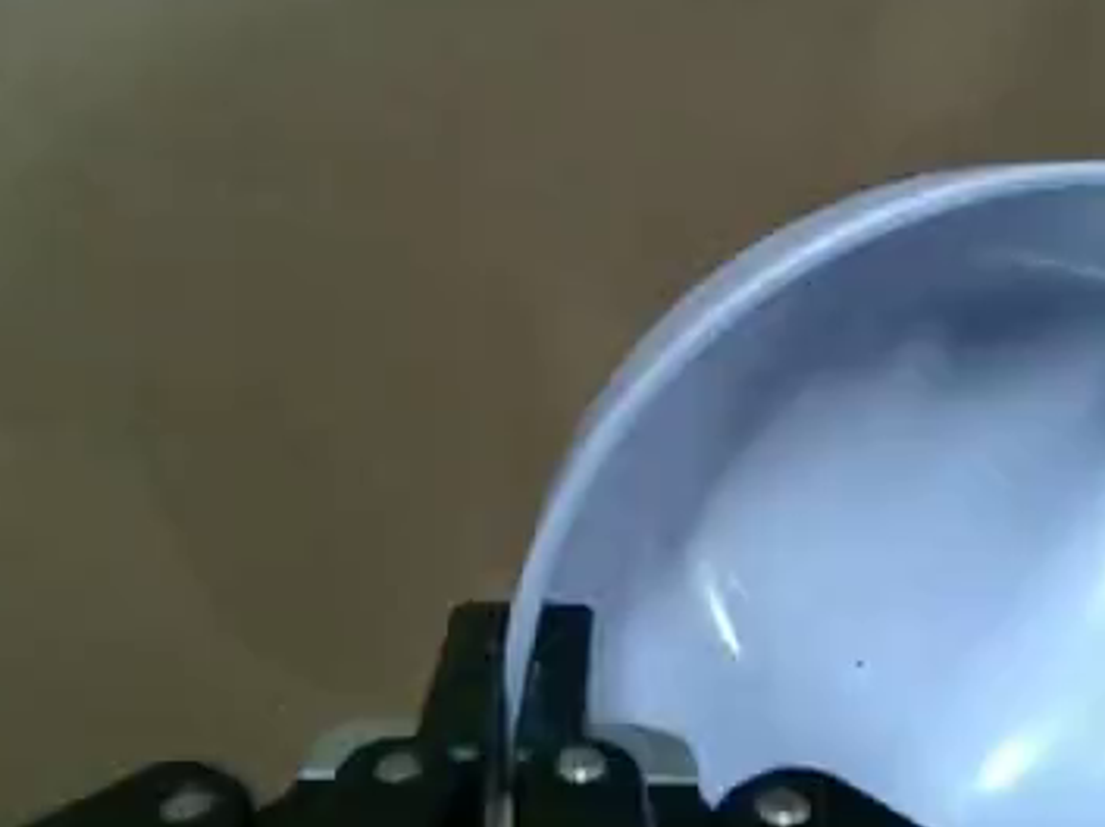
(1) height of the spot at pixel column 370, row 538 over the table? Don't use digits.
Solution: zero centimetres
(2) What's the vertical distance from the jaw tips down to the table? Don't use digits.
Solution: six centimetres
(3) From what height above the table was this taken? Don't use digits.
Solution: twenty centimetres
